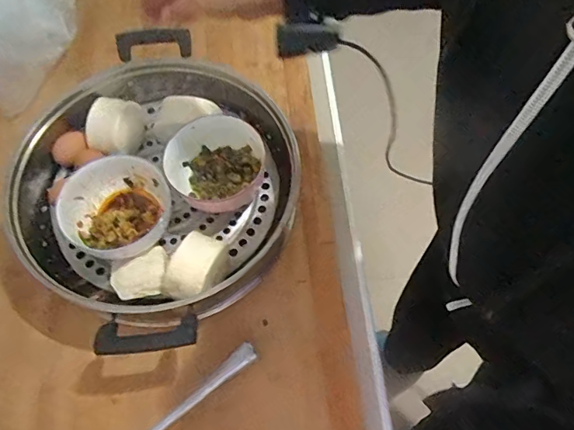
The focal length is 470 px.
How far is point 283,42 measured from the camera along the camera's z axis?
0.503 meters

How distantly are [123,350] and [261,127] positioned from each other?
41.2 cm

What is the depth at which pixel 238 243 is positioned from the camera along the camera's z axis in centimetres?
64.8

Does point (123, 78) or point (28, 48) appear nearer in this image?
point (123, 78)

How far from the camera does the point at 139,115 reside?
2.326 ft

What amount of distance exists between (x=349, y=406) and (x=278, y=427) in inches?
3.54

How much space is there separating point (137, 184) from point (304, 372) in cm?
34.1

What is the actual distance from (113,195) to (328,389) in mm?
390

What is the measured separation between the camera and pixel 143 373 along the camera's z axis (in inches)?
23.24

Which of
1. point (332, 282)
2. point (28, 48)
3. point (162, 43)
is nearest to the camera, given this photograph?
point (332, 282)

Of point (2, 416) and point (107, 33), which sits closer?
point (2, 416)

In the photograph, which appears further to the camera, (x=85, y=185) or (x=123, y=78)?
(x=123, y=78)

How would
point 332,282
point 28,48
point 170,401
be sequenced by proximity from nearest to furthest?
point 170,401
point 332,282
point 28,48

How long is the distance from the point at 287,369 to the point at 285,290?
4.04 inches

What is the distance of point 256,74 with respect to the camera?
0.856 metres

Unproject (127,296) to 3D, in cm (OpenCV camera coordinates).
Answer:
(-19.7, 10.1, 59.2)

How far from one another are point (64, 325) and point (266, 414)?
288mm

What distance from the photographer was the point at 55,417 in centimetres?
57.8

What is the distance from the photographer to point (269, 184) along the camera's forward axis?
68.1cm

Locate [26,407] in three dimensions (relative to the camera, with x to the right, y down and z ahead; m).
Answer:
(-0.316, 0.235, 0.586)

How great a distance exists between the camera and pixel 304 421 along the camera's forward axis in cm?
56.7

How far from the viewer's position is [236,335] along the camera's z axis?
60.9cm

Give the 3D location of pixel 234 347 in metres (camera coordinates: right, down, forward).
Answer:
(-0.066, 0.169, 0.604)
